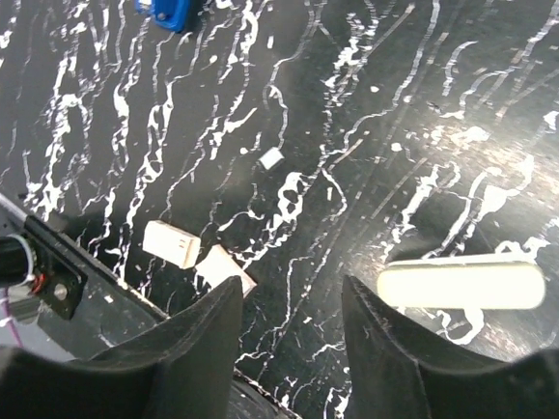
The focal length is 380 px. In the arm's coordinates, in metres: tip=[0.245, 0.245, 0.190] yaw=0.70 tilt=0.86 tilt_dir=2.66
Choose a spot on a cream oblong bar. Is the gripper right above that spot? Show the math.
Cream oblong bar: pixel (503, 280)
Spot straight below the gripper: (378, 243)
Offset right in the picture ≈ 0.087 m
Offset up in the picture ≈ -0.015 m
Picture right, in the arm's axes = (cos(yaw), sin(yaw)) = (cos(0.70), sin(0.70)) = (0.765, 0.644)
Picture up, in the arm's axes = (-sin(yaw), cos(yaw)) = (-0.644, 0.765)
Move = offset right × picture right + offset up × picture up = 0.087 × (0.765, 0.644) + (-0.015) × (-0.644, 0.765) = (0.076, 0.045) m
Target = tip + move = (0.245, 0.245) + (0.076, 0.045) = (0.321, 0.290) m
Distance to move = √(0.076² + 0.045²) = 0.088 m
Lined up (within 0.02 m)? 0.088 ≥ 0.02, so no
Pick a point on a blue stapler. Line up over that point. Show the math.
Blue stapler: pixel (171, 13)
Spot straight below the gripper: (378, 243)
Offset right in the picture ≈ -0.190 m
Offset up in the picture ≈ 0.206 m
Picture right, in the arm's axes = (cos(yaw), sin(yaw)) = (cos(0.70), sin(0.70)) = (0.765, 0.644)
Picture up, in the arm's axes = (-sin(yaw), cos(yaw)) = (-0.644, 0.765)
Move = offset right × picture right + offset up × picture up = -0.190 × (0.765, 0.644) + 0.206 × (-0.644, 0.765) = (-0.278, 0.035) m
Target = tip + move = (0.245, 0.245) + (-0.278, 0.035) = (-0.033, 0.280) m
Distance to move = √((-0.278)² + 0.035²) = 0.280 m
Already lined up (within 0.02 m)? 0.280 ≥ 0.02, so no
